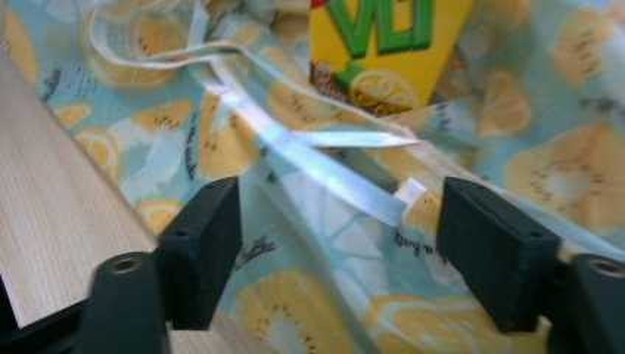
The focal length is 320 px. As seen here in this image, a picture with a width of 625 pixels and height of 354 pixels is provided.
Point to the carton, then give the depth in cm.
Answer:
[382, 50], 13.9 cm

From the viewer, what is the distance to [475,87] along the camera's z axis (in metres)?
0.177

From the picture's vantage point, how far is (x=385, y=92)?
15.5cm

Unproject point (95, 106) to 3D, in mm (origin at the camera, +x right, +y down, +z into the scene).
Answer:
(-121, -39, 177)

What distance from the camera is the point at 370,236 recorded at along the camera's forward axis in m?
0.104

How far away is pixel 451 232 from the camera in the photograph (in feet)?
0.288

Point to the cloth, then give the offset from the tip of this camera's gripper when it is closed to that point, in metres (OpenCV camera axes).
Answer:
(546, 170), offset (0.087, -0.009, 0.018)

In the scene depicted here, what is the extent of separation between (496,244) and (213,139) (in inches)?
4.37

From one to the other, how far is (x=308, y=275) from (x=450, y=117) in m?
0.101

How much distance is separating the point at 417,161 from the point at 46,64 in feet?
0.720

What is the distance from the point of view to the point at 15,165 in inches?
6.64

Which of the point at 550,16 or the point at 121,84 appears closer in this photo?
the point at 550,16

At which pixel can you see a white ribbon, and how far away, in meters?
(332, 177), 0.110 meters

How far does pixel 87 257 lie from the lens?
0.143 m

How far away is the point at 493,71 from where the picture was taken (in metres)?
0.166

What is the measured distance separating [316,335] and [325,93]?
12.2 cm

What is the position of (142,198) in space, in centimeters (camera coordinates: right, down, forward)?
(-8.1, 1.0, 15.2)

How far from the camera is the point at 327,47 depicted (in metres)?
0.151

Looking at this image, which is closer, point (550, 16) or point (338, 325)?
point (338, 325)

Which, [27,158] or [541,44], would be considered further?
[27,158]
